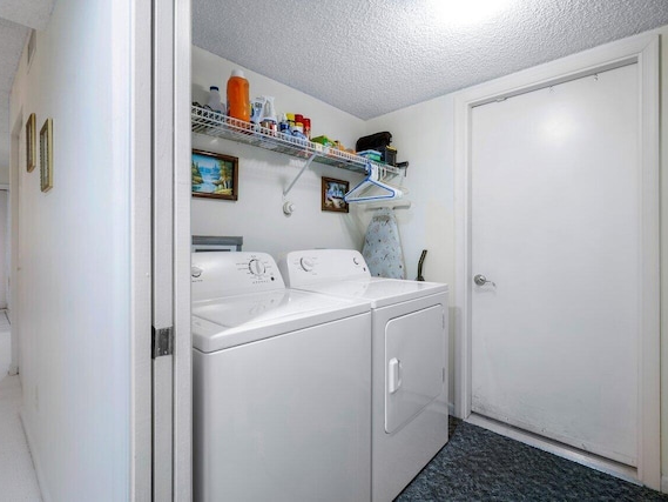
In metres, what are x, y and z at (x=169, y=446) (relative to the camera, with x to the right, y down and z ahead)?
(-0.40, 0.47, 0.78)

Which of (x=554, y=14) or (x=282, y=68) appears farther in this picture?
(x=282, y=68)

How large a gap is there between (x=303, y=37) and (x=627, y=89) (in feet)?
5.69

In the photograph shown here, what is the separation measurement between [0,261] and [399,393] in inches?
266

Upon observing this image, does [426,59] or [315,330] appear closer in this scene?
[315,330]

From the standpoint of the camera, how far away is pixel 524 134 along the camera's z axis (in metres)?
2.14

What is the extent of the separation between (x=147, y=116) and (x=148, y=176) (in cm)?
13

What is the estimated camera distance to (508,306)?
2.21 meters

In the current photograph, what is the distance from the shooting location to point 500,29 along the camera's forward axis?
1.65 meters

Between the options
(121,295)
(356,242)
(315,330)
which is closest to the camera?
(121,295)

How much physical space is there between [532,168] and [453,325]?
1.13 meters

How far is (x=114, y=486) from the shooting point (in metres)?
0.79

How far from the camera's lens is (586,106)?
194 centimetres

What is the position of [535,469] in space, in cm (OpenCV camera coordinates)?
(108, 117, 182)

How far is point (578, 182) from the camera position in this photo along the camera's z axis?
197 centimetres

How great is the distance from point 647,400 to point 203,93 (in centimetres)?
279

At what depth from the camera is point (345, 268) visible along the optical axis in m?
2.12

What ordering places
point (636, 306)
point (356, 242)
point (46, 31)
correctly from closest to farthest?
point (46, 31) → point (636, 306) → point (356, 242)

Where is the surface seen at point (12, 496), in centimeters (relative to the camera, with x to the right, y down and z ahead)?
(-151, 115, 149)

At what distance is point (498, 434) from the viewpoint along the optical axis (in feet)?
7.02

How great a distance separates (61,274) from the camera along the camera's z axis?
1194 millimetres

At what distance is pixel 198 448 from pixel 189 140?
0.80m

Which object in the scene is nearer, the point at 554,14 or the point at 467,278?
the point at 554,14
